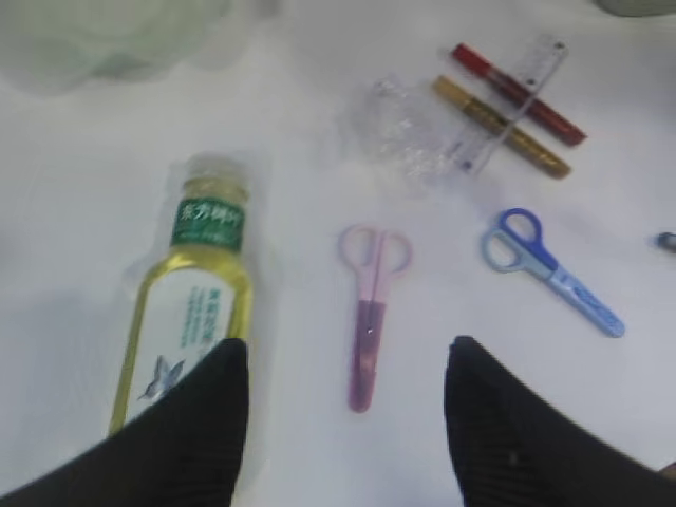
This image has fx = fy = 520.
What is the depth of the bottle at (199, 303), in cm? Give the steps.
Actual span ~ 5.9 cm
Opposite edges: (138, 290), (250, 314)
Apparent span = sqrt((250 - 138)**2 + (314 - 290)**2) = 115 px
Distance = focal length * actual span / apparent span = 520 * 5.9 / 115 = 26.7 cm
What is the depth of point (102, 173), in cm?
34.2
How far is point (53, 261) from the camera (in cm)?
31.9
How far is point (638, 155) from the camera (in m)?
0.441
